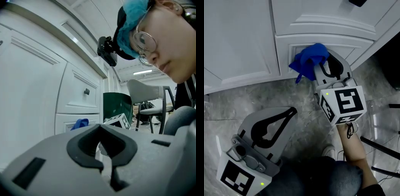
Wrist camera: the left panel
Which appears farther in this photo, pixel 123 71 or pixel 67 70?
pixel 123 71

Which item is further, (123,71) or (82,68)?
(123,71)

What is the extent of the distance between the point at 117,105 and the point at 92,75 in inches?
21.37

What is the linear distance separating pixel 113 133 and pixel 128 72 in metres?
4.131

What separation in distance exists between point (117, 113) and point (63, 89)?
72.3 cm

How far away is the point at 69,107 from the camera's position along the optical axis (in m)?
0.208

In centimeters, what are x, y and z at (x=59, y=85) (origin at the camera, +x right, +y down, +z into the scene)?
(-13.7, -4.4, 18.3)

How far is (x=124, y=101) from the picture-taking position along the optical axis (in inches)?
28.68

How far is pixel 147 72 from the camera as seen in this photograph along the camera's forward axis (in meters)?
2.803

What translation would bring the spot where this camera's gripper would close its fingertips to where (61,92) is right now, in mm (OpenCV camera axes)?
(-142, -71, 77)

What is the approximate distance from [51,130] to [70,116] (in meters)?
0.082

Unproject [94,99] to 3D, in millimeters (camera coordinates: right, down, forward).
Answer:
(-21, 6, 361)

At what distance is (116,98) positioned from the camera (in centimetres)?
74.6

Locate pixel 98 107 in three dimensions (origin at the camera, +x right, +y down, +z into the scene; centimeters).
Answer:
(0.1, 6.1, 37.3)

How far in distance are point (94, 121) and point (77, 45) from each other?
42.0 cm

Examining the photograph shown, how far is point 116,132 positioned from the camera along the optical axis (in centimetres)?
7.4

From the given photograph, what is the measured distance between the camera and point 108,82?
259.1 cm

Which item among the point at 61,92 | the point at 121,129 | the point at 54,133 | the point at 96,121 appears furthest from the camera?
the point at 96,121

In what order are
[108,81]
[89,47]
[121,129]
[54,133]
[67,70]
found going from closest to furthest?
[121,129]
[54,133]
[67,70]
[89,47]
[108,81]

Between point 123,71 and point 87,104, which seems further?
point 123,71

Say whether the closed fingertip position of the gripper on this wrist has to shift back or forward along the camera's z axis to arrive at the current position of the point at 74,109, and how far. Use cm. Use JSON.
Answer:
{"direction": "forward", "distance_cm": 11.3}

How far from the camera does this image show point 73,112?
219 millimetres

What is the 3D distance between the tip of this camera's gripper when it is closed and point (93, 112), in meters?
0.220

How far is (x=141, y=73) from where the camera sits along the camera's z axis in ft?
9.753

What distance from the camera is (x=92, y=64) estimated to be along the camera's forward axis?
1.161 ft

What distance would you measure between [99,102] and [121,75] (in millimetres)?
3825

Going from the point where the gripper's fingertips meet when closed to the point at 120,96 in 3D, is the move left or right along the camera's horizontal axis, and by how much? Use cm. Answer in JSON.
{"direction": "right", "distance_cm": 29.1}
